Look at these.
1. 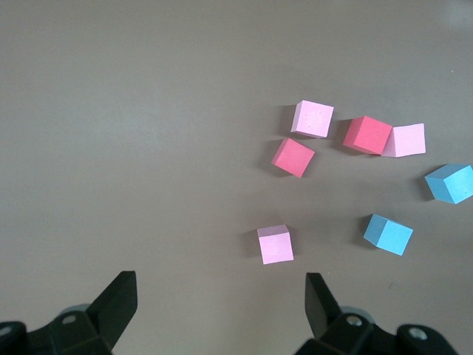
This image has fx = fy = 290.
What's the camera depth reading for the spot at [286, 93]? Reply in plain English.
Its depth is about 61.3 centimetres.
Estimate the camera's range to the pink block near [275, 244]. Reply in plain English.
About 58.6 centimetres from the camera.
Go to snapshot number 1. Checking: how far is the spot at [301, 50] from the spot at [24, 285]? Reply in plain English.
~80.5 centimetres
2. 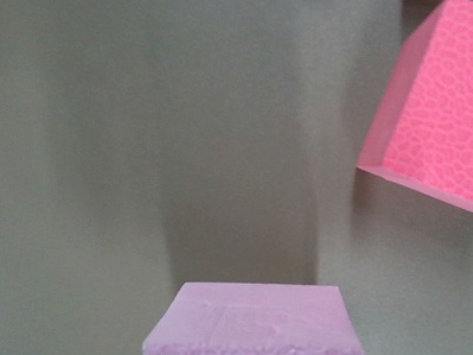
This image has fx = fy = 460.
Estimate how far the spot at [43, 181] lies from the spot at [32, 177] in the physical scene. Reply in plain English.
0.5 centimetres
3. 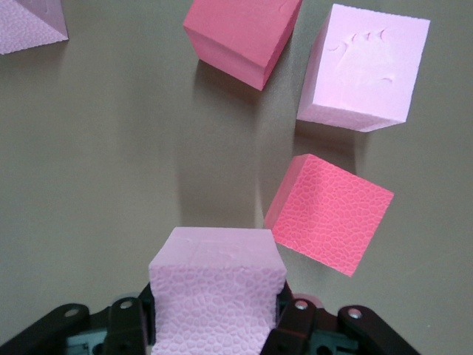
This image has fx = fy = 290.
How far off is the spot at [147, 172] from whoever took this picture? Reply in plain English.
24.5 centimetres, roughly.
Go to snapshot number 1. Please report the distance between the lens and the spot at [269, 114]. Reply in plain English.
About 61.7 centimetres.
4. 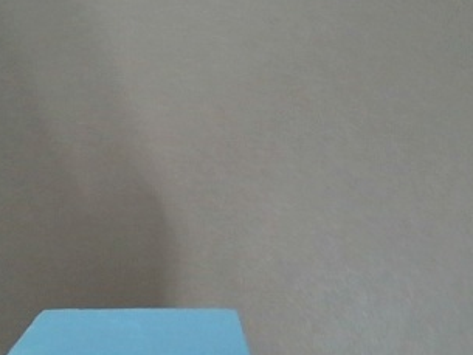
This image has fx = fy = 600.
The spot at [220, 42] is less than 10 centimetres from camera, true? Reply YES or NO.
NO
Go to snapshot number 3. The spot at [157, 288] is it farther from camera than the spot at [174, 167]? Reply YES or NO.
NO
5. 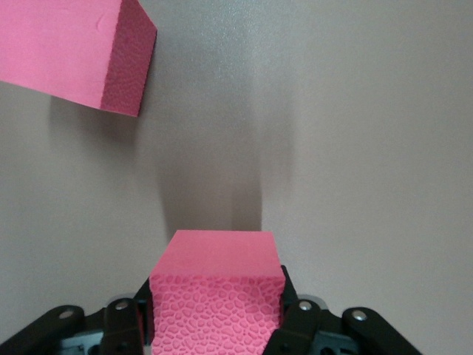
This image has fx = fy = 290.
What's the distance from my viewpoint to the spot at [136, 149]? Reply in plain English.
It's roughly 19.6 centimetres from the lens.
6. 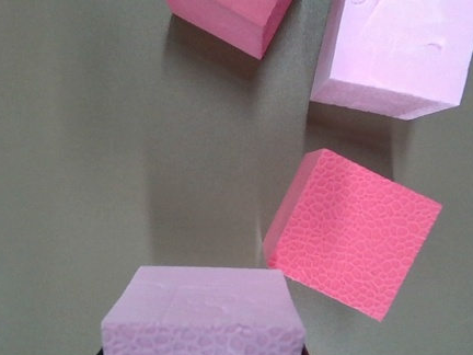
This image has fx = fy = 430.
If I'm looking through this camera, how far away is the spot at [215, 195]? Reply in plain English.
That's 25.3 centimetres.
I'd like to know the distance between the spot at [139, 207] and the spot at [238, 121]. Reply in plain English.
About 7.8 centimetres apart.
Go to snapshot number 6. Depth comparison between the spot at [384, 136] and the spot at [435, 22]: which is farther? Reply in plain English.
That would be the spot at [384, 136].
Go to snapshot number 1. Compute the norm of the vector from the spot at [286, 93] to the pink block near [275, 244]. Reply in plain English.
Roughly 32.2 centimetres in a straight line.
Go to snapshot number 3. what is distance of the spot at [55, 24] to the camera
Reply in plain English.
It's roughly 22.5 centimetres from the lens.
